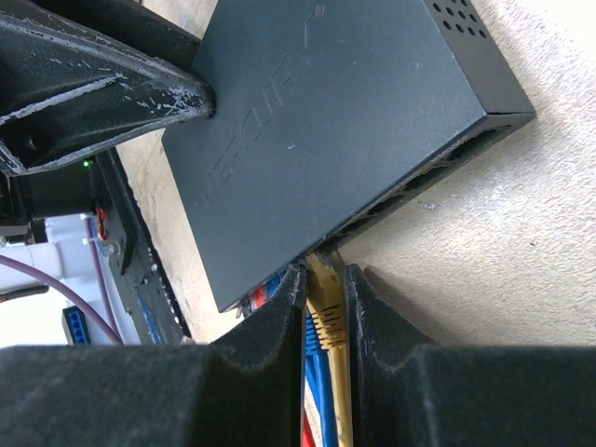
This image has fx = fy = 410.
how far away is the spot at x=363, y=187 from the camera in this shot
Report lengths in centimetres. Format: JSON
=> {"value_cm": 10.7}
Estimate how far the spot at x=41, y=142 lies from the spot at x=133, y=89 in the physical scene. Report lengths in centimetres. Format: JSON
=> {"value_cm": 4.7}
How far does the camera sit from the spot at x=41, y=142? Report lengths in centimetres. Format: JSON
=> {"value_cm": 17.1}
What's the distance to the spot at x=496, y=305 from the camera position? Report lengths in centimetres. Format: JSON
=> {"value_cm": 10.8}
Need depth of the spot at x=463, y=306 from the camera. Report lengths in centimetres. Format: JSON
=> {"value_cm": 11.7}
